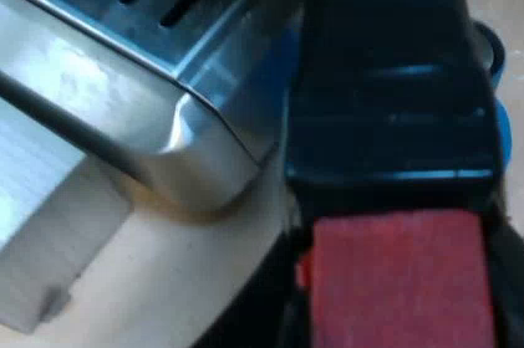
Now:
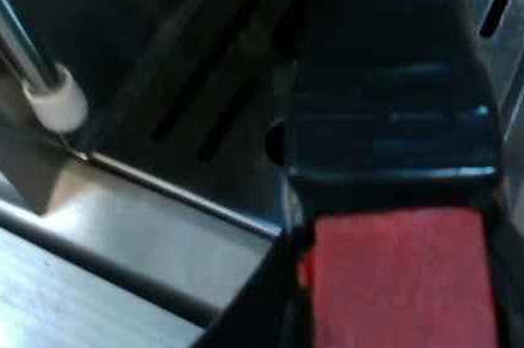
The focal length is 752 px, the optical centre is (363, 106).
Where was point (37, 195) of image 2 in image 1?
out of view
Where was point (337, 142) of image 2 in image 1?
moved
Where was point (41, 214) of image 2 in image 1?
out of view
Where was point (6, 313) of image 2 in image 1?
out of view
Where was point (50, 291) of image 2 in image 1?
out of view
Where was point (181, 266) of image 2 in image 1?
out of view
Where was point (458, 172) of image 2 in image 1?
moved
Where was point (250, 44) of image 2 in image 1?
out of view
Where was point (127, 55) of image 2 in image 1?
out of view
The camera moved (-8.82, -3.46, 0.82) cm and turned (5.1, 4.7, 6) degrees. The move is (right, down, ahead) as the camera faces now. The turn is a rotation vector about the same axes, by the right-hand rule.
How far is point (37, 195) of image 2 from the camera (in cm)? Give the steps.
Same point in image 1: out of view, so can't triangulate
Depth ≈ 21.7 cm
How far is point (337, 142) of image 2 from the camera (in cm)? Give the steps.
Same point in image 1: it moved, so can't triangulate
Depth ≈ 9.1 cm
